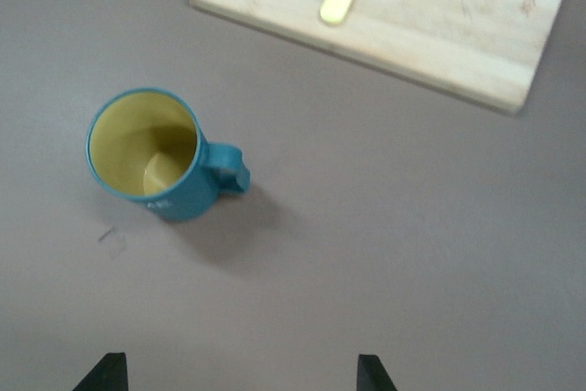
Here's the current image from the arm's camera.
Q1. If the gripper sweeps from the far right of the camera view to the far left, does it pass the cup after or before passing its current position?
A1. after

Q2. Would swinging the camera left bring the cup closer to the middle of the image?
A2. yes

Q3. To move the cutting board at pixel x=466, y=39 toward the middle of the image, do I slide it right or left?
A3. left

